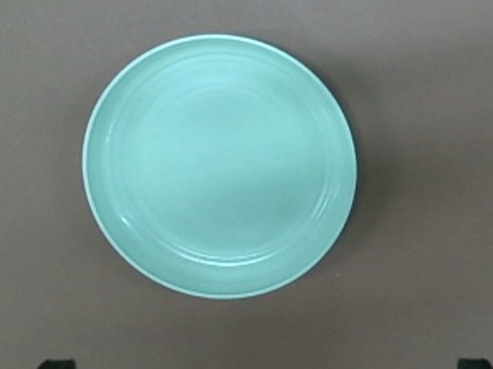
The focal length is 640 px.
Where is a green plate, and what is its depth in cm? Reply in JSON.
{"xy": [222, 153], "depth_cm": 48.1}
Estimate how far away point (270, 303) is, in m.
0.51
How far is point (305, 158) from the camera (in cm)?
48.0
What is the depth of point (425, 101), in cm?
47.6
